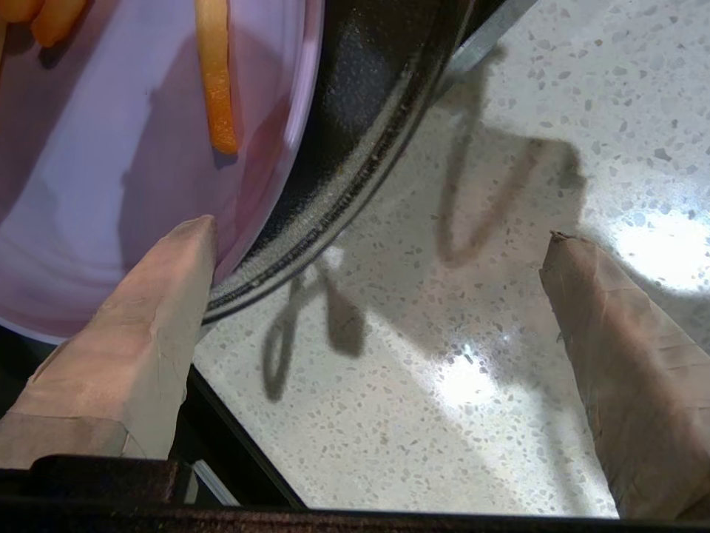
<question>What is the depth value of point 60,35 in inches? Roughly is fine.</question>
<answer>6 inches</answer>
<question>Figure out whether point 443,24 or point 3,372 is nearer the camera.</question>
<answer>Point 443,24</answer>
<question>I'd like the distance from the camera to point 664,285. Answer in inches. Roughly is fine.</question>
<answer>7 inches</answer>
